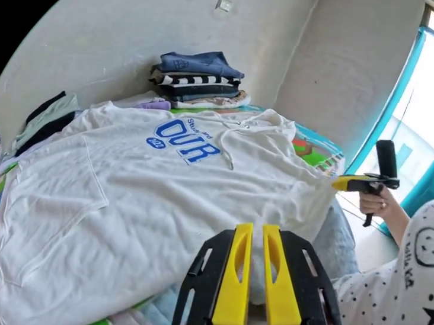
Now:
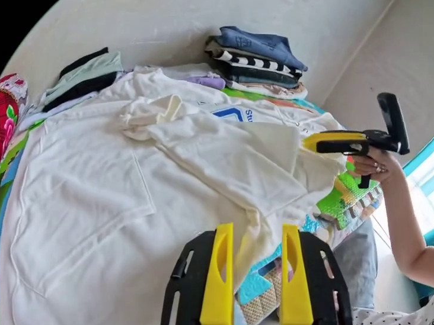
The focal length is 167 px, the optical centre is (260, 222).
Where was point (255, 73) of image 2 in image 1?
[196, 90]
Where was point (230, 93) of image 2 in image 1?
[176, 111]
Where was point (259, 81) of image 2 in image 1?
[202, 97]
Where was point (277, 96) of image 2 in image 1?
[221, 107]
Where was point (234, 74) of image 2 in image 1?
[178, 95]
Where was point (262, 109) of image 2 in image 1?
[203, 116]
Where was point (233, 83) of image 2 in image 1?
[178, 103]
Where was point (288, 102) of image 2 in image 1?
[233, 110]
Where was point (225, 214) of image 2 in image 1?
[166, 197]
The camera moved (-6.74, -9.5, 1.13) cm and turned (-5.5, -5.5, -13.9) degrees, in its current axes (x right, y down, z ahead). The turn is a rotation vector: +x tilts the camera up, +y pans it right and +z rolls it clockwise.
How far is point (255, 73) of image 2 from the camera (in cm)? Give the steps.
Match in image 1: (196, 90)
Lens distortion: too large to triangulate
Depth by eye ≈ 63.6 cm
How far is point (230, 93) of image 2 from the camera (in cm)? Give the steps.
Match in image 1: (176, 111)
Lens distortion: too large to triangulate
Depth by eye ≈ 62.1 cm
